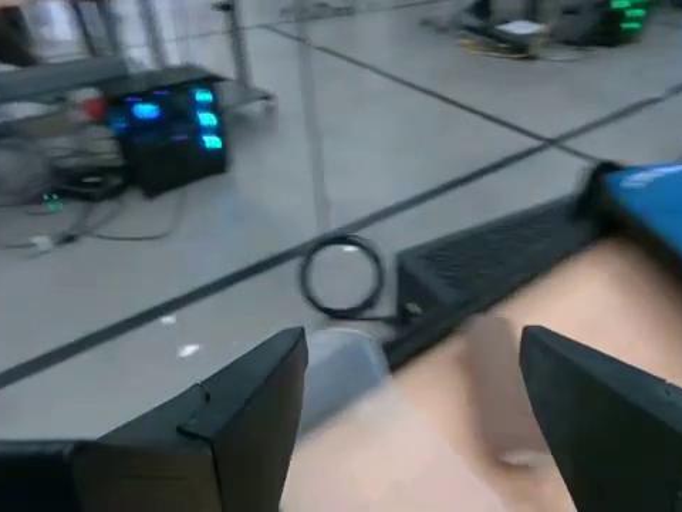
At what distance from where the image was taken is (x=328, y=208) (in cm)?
216.9

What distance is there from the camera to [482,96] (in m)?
3.178

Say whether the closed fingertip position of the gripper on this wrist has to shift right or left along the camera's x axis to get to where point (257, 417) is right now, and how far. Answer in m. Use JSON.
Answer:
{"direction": "left", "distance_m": 0.031}

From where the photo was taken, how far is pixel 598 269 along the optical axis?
423mm

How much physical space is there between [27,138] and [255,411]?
2.937 meters

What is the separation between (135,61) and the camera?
89.22 inches

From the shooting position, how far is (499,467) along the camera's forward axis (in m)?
0.281

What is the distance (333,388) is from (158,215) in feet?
6.913

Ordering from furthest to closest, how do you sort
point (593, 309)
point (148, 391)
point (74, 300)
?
point (74, 300) → point (148, 391) → point (593, 309)

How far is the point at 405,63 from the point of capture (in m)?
3.821

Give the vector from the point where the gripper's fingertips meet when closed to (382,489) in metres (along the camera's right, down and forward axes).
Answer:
(0.008, 0.121, 0.167)

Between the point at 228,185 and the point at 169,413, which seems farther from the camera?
the point at 228,185

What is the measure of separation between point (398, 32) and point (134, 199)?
3395 mm

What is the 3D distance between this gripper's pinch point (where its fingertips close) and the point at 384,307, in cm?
147.3

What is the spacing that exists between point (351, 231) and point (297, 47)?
9.510 feet

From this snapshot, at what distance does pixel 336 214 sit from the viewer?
2.135 metres

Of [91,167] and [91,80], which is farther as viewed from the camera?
[91,167]

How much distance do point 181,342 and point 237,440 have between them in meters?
1.622

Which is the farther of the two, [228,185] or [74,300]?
[228,185]

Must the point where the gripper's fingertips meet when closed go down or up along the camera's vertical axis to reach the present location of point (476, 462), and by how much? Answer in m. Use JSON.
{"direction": "down", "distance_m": 0.111}

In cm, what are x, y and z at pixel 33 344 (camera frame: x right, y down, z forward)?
(-103.5, 30.0, 161.3)

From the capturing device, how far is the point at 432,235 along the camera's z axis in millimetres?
1965

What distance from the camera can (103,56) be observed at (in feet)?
7.444

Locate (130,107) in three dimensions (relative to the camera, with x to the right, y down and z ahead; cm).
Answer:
(-93.9, -66.4, 212.2)

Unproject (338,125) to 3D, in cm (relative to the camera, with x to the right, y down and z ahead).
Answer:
(-0.9, -81.4, 289.9)

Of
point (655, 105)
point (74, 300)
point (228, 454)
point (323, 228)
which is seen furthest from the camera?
point (655, 105)

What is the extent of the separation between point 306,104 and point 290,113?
17.1 cm
